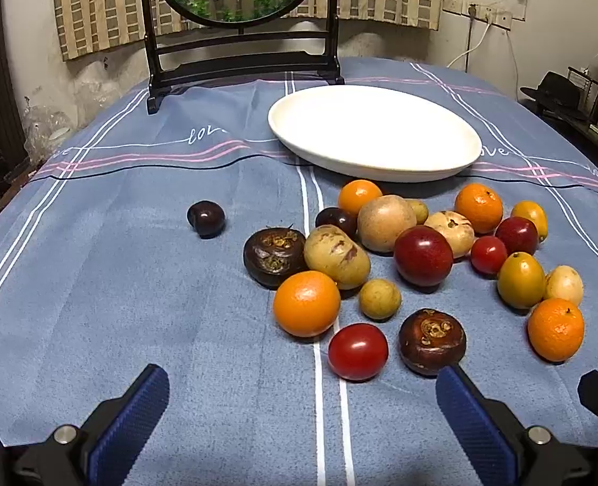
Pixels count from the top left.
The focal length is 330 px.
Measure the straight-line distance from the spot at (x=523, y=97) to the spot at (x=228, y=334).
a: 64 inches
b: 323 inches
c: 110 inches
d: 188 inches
a
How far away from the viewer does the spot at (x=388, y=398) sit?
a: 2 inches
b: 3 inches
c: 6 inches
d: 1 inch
c
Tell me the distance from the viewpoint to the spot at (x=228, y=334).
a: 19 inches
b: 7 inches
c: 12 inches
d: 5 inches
b
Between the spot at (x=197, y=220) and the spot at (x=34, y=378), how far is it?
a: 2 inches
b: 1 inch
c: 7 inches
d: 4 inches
c
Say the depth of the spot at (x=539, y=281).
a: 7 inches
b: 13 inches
a
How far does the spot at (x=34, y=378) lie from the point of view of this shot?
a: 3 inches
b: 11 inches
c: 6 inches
c
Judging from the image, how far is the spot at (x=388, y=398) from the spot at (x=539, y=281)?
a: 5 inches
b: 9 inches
a
